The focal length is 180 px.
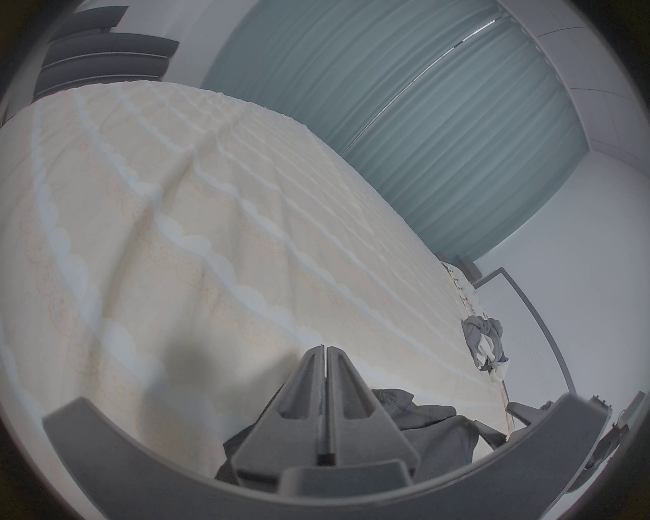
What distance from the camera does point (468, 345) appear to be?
1.588 ft

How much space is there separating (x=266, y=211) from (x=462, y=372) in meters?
0.537

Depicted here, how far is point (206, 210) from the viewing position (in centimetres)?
12.9

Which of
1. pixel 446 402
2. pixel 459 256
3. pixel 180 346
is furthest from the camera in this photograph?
pixel 459 256

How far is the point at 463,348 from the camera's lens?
0.420 m

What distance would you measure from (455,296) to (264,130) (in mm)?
1199

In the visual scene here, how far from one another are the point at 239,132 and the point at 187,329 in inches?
13.81

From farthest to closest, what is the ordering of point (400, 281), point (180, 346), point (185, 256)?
point (400, 281) → point (185, 256) → point (180, 346)

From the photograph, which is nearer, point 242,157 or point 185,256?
point 185,256

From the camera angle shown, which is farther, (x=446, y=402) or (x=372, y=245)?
(x=372, y=245)

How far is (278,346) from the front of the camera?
0.111m

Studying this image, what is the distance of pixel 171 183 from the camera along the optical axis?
0.372ft

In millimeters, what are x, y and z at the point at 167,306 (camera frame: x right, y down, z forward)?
(-86, 25, 75)

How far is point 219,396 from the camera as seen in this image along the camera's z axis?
6.8cm

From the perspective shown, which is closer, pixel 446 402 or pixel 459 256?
pixel 446 402

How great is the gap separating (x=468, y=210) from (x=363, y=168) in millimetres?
1051

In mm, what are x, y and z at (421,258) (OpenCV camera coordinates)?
(429, -5, 720)

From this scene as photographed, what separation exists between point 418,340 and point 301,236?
0.246 meters

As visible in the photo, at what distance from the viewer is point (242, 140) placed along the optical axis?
25.2cm

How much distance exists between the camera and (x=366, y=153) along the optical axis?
1.271 m

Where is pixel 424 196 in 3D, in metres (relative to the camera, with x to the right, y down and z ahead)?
(0.870, -0.555, 1.349)

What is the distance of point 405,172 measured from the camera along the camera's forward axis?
4.215 ft

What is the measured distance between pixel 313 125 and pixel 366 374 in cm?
163.0
